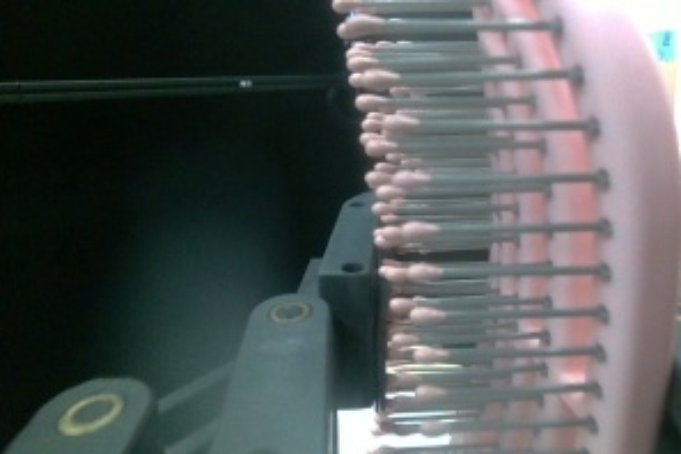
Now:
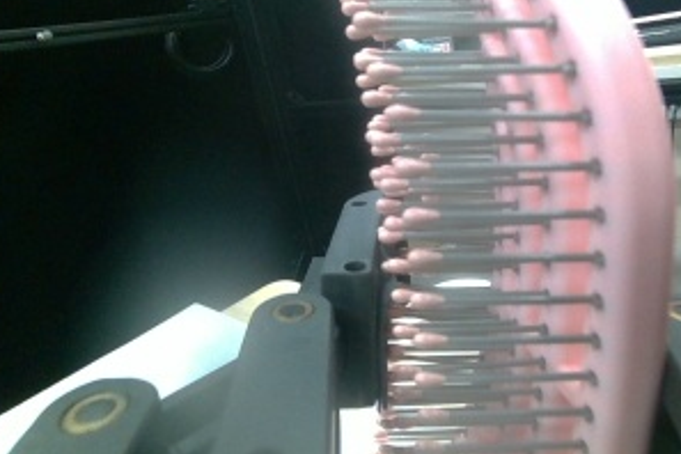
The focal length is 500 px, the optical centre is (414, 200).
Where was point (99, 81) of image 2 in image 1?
[273, 122]
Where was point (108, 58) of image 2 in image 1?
[284, 104]
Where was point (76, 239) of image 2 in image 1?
[227, 250]
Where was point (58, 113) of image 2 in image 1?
[238, 145]
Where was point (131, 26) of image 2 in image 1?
[307, 80]
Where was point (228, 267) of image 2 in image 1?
hidden
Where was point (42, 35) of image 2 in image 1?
[242, 82]
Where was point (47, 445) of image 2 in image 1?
on the gripper
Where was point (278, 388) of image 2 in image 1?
on the gripper
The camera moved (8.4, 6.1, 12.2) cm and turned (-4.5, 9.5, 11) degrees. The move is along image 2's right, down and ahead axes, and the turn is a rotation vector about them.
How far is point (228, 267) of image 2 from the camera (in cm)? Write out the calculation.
Same point in image 1: hidden, so can't triangulate
Estimated depth ~ 148.8 cm
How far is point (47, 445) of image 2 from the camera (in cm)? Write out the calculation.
Same point in image 1: it moves with the camera, so can't triangulate
Estimated depth ~ 5.1 cm
